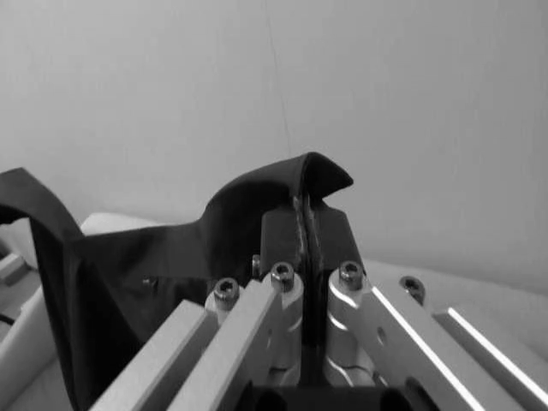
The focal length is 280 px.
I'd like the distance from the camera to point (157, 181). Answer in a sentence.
Point (157, 181) sits about 43.9 inches away.
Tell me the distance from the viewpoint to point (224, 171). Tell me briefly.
About 36.1 inches from the camera.
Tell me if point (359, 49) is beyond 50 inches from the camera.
No.
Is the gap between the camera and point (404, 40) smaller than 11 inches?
No.
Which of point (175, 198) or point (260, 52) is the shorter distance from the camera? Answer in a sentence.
The nearer one is point (260, 52).
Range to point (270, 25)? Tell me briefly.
25.7 inches, roughly.
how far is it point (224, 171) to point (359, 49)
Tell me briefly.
Roughly 19.9 inches in a straight line.
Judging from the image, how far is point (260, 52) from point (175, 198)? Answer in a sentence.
The distance is about 23.7 inches.
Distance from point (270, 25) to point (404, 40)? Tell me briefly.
Looks like 11.7 inches.
